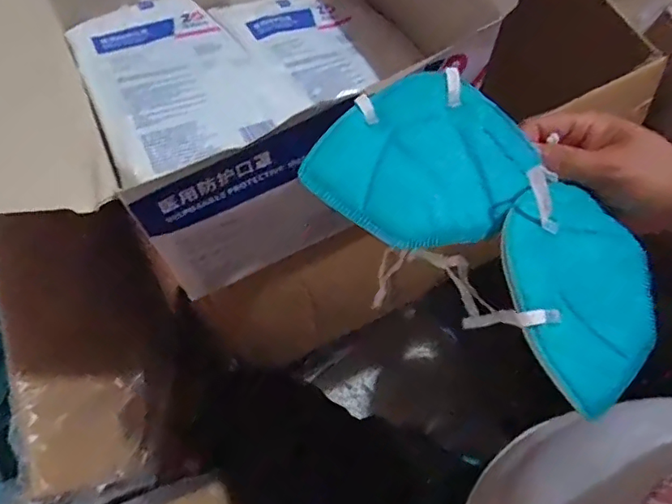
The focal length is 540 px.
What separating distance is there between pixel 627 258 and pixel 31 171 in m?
0.346

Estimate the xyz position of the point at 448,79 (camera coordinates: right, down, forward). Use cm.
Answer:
(6.7, -10.3, 32.8)

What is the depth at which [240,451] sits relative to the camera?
53.7 cm

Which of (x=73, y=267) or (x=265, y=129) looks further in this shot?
(x=73, y=267)

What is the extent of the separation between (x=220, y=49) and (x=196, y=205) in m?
0.136

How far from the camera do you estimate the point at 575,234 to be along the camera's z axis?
316 millimetres

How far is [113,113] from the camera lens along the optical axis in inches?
13.82

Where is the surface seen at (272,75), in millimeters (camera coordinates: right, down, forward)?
(-48, -133, 411)

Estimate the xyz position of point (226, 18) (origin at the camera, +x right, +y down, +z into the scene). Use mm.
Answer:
(-91, -194, 447)

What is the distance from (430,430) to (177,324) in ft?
1.947

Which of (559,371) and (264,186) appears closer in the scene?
(559,371)

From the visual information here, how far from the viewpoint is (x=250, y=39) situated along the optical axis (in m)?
0.433

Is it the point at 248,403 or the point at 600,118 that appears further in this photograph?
the point at 248,403

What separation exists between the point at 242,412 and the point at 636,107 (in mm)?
551

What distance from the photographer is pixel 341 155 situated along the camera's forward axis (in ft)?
1.014

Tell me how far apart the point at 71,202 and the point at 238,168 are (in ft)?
0.324

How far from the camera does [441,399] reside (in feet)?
3.234

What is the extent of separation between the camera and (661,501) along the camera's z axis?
250 mm

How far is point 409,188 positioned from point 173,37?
225 millimetres

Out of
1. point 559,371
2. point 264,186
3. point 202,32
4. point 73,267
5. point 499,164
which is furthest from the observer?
point 73,267

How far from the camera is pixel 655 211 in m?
0.343

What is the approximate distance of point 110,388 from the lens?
49.1cm

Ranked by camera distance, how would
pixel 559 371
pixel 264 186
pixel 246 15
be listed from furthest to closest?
1. pixel 246 15
2. pixel 264 186
3. pixel 559 371
